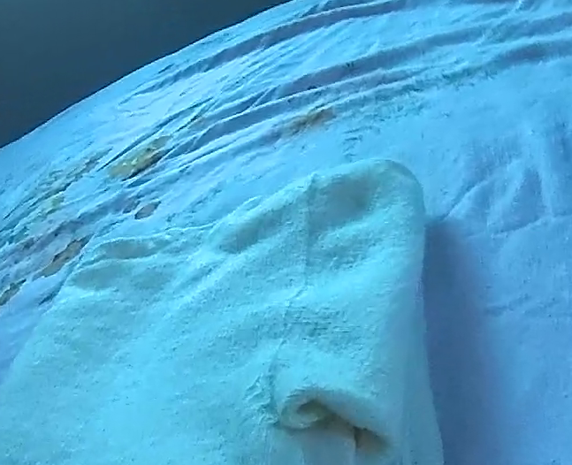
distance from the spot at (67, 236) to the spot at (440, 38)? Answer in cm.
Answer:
33.5 centimeters
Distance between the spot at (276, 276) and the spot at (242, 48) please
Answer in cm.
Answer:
63.6 centimeters
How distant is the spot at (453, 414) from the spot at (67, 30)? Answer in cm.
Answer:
189.5 centimeters
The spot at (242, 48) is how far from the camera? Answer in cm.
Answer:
84.4 centimeters
